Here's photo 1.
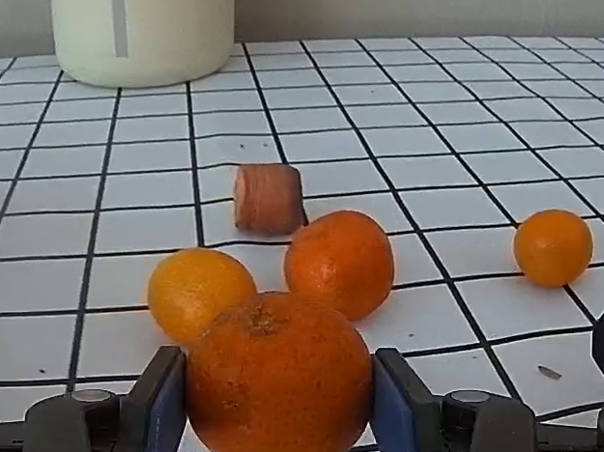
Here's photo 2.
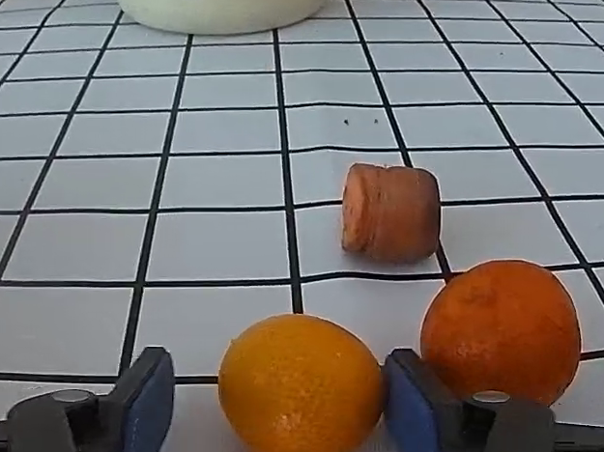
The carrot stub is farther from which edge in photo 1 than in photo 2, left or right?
right
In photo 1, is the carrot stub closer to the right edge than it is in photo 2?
no
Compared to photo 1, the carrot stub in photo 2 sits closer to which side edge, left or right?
right
